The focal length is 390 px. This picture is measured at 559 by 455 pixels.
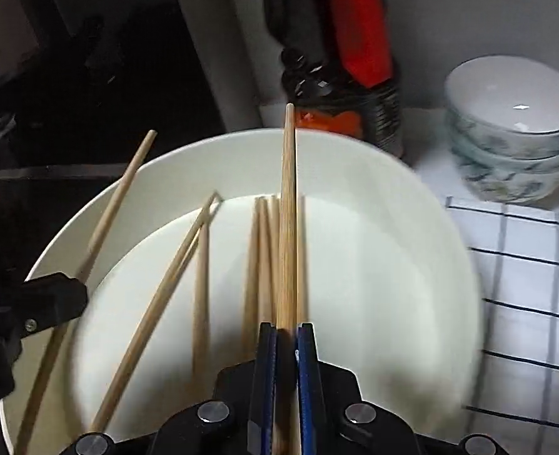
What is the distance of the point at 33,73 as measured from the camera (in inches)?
16.16

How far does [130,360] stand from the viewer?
0.233m

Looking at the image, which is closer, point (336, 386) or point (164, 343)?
point (336, 386)

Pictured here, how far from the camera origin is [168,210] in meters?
0.321

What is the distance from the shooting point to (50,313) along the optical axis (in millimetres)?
136

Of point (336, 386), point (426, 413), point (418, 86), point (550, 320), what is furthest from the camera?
point (418, 86)

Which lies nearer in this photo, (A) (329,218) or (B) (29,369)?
(B) (29,369)

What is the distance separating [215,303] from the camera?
25.7 cm

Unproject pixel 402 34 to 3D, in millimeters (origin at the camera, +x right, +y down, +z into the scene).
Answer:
(113, -181, 315)

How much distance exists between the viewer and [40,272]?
247 millimetres

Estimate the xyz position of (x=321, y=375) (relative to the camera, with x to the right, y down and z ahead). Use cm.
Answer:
(1.1, 3.8, 9.4)

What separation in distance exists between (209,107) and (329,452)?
13.30 inches

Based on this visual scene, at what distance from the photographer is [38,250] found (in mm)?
354

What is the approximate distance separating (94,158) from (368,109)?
15.17 inches

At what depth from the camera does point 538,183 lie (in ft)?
0.774

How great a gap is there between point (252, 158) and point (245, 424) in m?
0.246

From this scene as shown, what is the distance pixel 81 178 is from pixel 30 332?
0.433 meters

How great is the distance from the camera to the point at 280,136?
0.933 feet

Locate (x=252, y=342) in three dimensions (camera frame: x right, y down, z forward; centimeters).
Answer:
(-1.7, 7.0, 22.7)

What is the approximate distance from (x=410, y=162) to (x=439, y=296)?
0.604 ft

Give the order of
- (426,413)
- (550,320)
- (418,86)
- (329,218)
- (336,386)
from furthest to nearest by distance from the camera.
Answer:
(418,86) → (329,218) → (550,320) → (426,413) → (336,386)

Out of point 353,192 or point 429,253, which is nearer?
point 429,253

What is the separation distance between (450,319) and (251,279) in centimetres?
13.2
